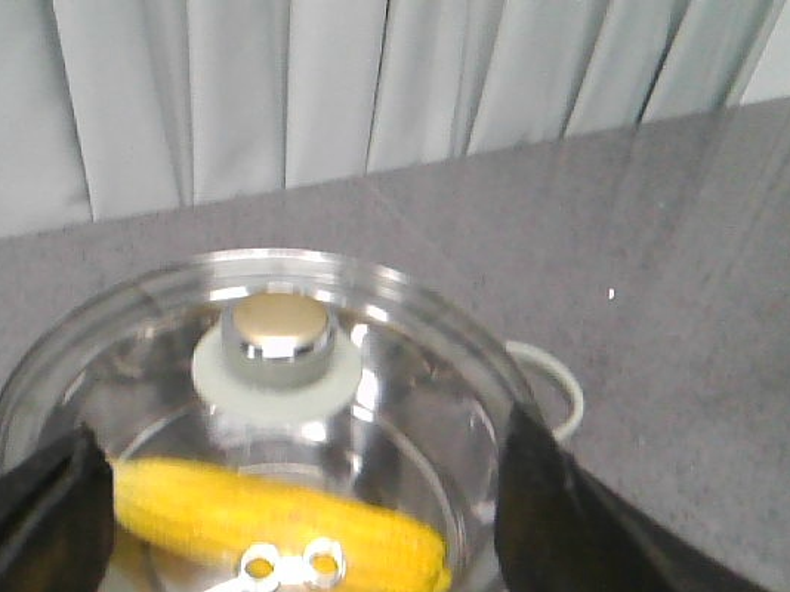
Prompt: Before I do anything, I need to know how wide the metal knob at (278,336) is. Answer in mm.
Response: 42 mm.

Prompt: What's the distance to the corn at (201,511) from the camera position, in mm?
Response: 264 mm.

